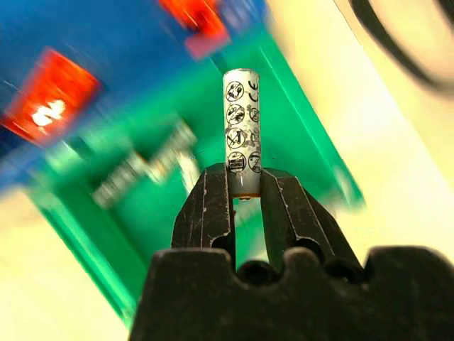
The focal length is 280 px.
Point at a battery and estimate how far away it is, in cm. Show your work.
Location: (242, 127)
Endpoints: (240, 68), (244, 198)
Apparent size = √((244 − 240)² + (198 − 68)²) = 130 px
Physical size ≈ 4.8 cm
Distance from the camera = focal length × physical size / apparent size = 280 × 4.8 / 130 = 10.3 cm
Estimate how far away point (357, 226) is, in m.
0.220
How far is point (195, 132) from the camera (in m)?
0.198
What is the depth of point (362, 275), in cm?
6.1
